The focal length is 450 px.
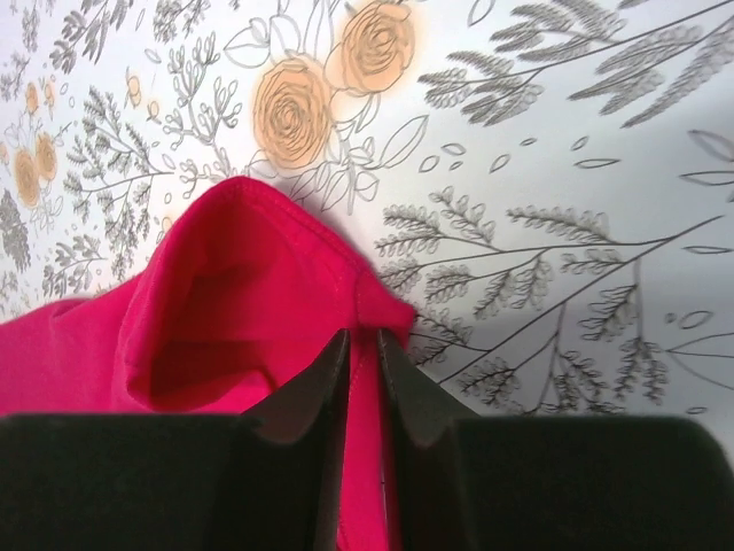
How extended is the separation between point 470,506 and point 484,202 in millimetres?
103

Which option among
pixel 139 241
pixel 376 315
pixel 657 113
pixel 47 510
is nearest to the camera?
pixel 47 510

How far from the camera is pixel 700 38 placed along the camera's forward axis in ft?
0.304

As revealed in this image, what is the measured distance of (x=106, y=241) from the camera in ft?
0.853

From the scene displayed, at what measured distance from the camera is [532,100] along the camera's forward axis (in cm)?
11.4

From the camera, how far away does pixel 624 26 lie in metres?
0.100

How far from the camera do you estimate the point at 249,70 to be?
0.170 m

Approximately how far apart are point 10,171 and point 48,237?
7.0cm

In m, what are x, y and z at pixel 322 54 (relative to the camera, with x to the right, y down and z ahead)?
(-0.015, -0.075, 0.149)

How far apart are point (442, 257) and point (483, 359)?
0.033 meters

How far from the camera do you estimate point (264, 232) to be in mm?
165

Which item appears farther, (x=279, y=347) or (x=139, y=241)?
(x=139, y=241)

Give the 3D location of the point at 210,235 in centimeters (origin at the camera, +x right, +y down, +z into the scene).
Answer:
(-5.7, -1.6, 16.4)

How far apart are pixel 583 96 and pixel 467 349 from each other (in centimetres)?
7.4

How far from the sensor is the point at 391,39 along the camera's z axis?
133 millimetres

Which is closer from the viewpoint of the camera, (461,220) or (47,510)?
(47,510)

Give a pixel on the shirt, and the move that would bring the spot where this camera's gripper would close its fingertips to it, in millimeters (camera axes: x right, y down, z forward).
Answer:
[229,300], offset (-52, -11, 27)

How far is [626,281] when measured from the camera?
0.108m
